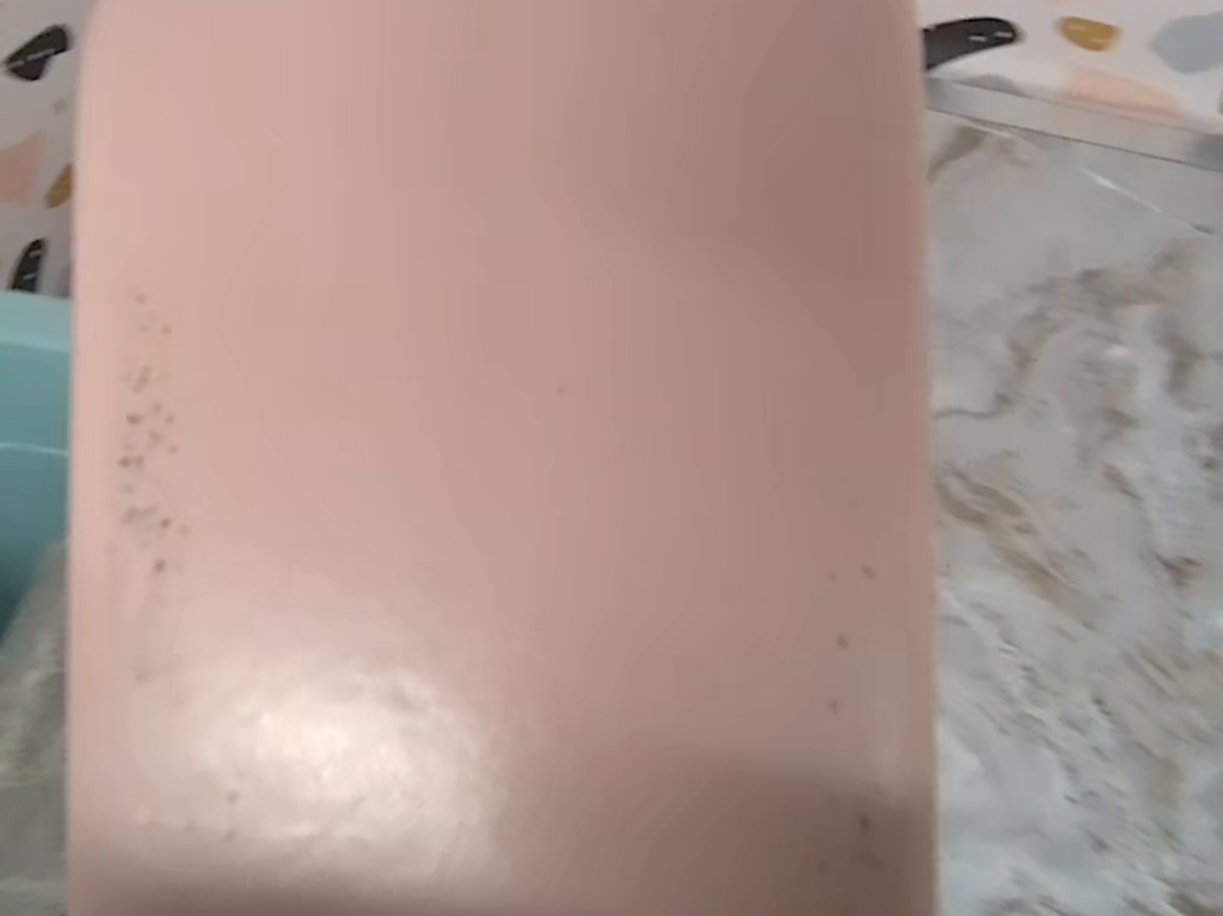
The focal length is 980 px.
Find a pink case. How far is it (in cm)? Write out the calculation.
Location: (498, 400)
Endpoints: (71, 540), (929, 540)
Size in pixels = 929 - 71 = 858 px
Real size ≈ 6.4 cm
Distance from the camera = focal length * real size / size in pixels = 980 * 6.4 / 858 = 7.3 cm
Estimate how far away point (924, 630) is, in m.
0.069
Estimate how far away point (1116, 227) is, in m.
0.425
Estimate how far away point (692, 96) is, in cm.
7.1
